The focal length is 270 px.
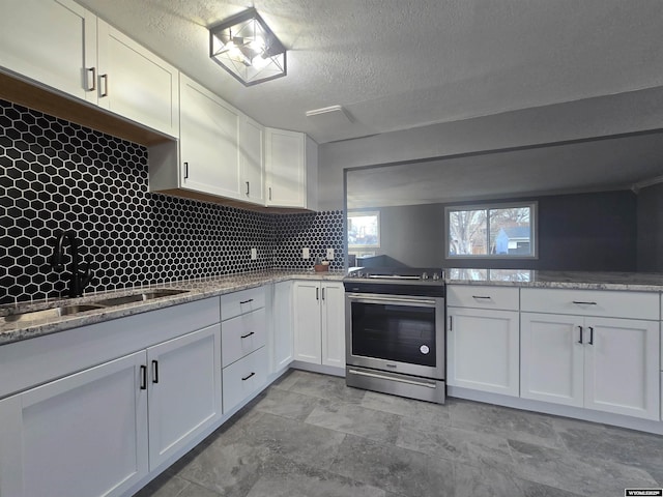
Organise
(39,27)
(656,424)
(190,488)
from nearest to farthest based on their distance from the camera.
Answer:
(39,27) < (190,488) < (656,424)

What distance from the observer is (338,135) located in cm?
269

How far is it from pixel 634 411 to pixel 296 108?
10.0ft

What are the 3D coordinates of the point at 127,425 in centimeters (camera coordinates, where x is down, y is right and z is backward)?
(76, -88, -116)

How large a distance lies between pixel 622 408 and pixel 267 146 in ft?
10.5

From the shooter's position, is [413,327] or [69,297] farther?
[413,327]

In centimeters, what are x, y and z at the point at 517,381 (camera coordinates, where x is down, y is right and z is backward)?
(93, 130, -189)

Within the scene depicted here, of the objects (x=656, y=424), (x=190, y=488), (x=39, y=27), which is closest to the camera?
(x=39, y=27)

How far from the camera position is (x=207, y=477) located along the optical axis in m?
1.35

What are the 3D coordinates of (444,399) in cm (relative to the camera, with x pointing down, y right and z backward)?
(113, 85, -203)

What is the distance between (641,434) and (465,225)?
4.38 m

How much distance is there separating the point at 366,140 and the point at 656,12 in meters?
1.89

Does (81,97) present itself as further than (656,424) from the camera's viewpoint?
No

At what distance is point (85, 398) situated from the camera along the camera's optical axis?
1.02 metres

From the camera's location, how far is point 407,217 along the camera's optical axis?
6.03 m

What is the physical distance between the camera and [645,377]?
1619 mm

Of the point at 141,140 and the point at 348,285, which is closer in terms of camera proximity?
the point at 141,140

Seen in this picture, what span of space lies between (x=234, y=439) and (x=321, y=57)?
2.34m

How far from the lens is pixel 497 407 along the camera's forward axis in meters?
1.97

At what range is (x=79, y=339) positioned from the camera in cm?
100

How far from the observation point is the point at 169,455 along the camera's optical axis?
1.34 metres

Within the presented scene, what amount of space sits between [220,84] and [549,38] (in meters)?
1.99

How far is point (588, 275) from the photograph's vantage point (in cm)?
204
